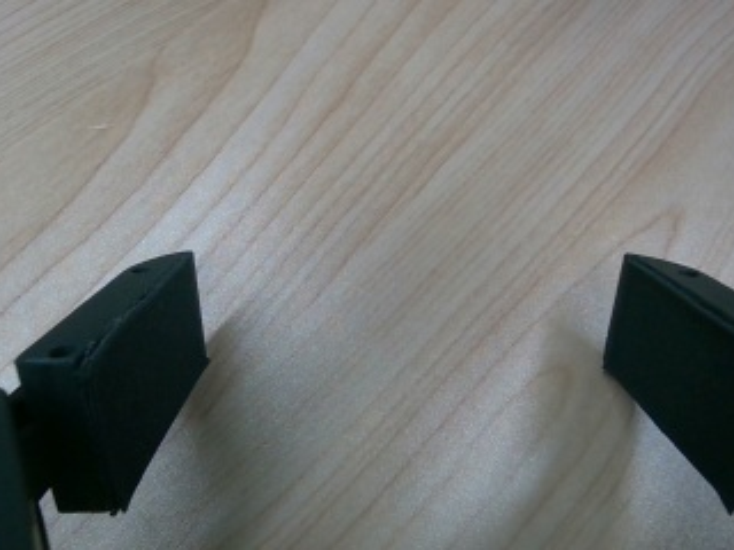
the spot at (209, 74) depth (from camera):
13 centimetres
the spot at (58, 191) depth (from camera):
12 centimetres
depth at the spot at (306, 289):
11 centimetres
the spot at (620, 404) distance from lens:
10 centimetres
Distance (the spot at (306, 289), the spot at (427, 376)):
3 centimetres
